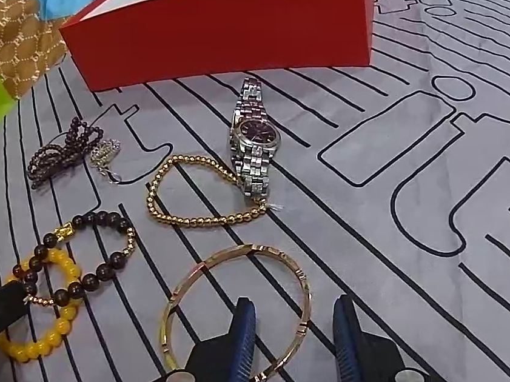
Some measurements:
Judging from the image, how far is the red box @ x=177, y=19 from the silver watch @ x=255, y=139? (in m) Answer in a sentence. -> In the real scene, the red box @ x=177, y=19 and the silver watch @ x=255, y=139 are separated by 0.11 m, point to point.
